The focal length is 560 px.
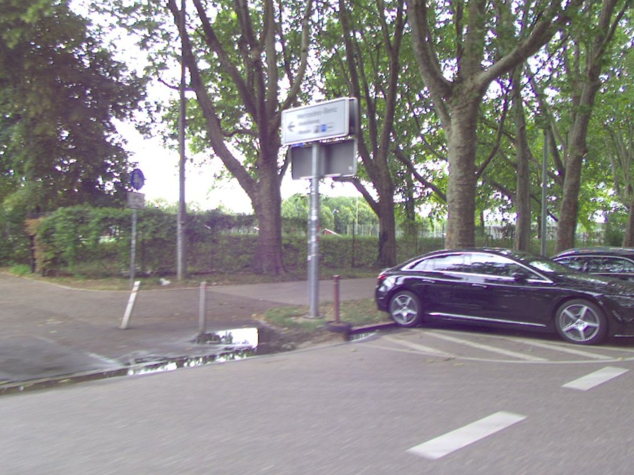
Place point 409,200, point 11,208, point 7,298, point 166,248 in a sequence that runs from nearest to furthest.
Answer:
point 7,298
point 166,248
point 11,208
point 409,200

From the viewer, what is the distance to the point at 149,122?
23540mm

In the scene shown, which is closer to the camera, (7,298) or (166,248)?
(7,298)

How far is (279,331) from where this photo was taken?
34.9 feet

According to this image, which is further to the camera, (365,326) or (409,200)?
(409,200)

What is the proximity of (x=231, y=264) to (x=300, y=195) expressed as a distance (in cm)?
716

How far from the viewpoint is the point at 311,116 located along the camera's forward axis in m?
11.4

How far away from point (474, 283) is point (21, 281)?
1236cm

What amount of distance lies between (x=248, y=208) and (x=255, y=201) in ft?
2.31

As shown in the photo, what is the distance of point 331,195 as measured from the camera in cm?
2525

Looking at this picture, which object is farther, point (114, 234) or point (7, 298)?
point (114, 234)

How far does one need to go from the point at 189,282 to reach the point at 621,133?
5592 cm

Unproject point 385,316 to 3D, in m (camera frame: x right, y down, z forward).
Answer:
(1.34, 1.54, 11.62)

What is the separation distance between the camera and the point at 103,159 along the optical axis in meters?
22.1

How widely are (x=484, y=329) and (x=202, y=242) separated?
429 inches

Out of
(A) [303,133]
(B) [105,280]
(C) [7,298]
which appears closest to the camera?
(A) [303,133]

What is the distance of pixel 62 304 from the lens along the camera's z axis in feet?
38.6

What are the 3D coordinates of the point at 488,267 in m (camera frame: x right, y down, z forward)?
(3.47, 0.59, 12.12)

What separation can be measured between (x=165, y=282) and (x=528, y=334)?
32.6 ft

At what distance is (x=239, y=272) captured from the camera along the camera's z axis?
61.8ft

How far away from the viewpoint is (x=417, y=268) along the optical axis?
450 inches

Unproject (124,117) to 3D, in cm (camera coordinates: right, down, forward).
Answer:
(-827, -498, 2338)

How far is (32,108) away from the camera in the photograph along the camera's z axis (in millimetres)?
16800
